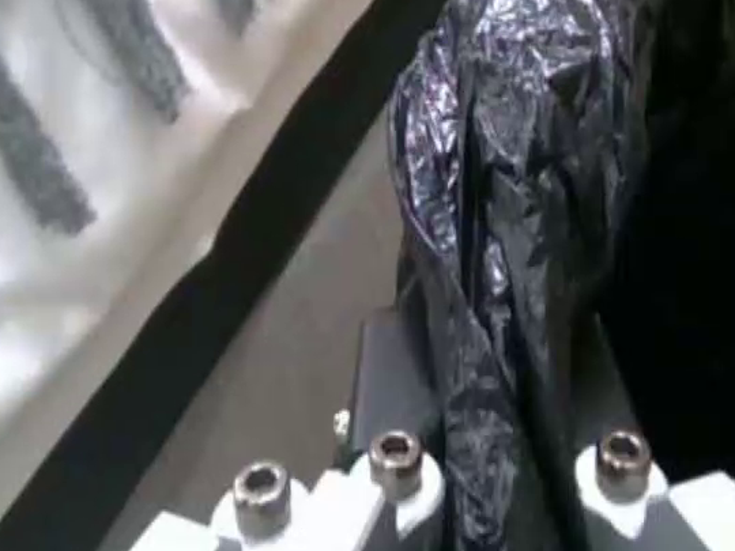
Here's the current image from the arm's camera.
At what distance from the camera does pixel (268, 99) appear?
Seen from the camera, pixel (268, 99) lies at a depth of 438 mm.
Which is nearest the camera out of pixel (568, 261) and pixel (134, 49)?
Of pixel (568, 261) and pixel (134, 49), the camera is closer to pixel (568, 261).
Find the depth of pixel (172, 46).
From the viewpoint of this photo, pixel (172, 46) is 340 mm away.
Who is nearer to the camera, pixel (422, 221) or pixel (15, 200)?
Between pixel (15, 200) and pixel (422, 221), the nearer to the camera turns out to be pixel (422, 221).
Please tell me the depth of pixel (151, 423) as seen from the camera.
The distance from the camera to pixel (151, 423) comes out to 406 mm.
what's the real distance pixel (568, 261) to pixel (15, 200)
The vector from pixel (568, 261) to pixel (15, 200) has a length of 260 mm.
